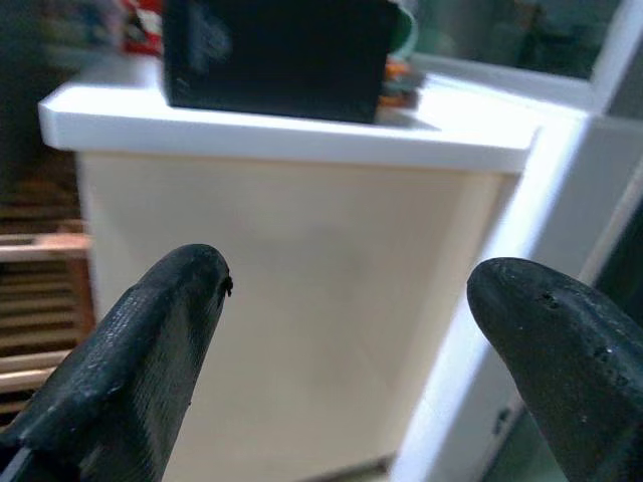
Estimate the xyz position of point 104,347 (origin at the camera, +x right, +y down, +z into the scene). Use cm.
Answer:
(-3.2, 1.7, 6.0)

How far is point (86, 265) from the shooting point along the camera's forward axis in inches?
18.60

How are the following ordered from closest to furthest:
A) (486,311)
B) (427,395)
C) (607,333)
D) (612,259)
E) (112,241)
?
(607,333) → (486,311) → (112,241) → (612,259) → (427,395)

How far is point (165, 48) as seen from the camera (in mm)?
392

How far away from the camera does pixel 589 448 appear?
6.6cm

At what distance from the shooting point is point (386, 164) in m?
0.466

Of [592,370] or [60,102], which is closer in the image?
[592,370]

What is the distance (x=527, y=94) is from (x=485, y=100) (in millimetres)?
62

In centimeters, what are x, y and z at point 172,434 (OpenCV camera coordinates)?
(-2.8, 3.6, 7.5)

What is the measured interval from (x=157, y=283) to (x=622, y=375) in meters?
0.077

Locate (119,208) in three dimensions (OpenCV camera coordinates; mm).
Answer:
(-211, -30, 421)

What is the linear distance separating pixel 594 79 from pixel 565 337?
1.658 feet

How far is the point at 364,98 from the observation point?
469mm

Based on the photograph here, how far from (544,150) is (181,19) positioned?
1.447 ft

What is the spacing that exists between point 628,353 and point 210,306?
77 mm

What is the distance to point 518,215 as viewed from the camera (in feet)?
1.768

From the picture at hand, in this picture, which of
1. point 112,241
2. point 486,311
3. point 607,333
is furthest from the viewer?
point 112,241

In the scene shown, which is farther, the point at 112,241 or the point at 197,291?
the point at 112,241

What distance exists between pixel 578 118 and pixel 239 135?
1.266ft

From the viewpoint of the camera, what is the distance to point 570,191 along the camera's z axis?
492mm

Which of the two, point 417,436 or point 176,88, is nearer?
point 176,88

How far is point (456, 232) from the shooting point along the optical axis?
0.557 meters

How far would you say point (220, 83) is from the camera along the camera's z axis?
0.418 m
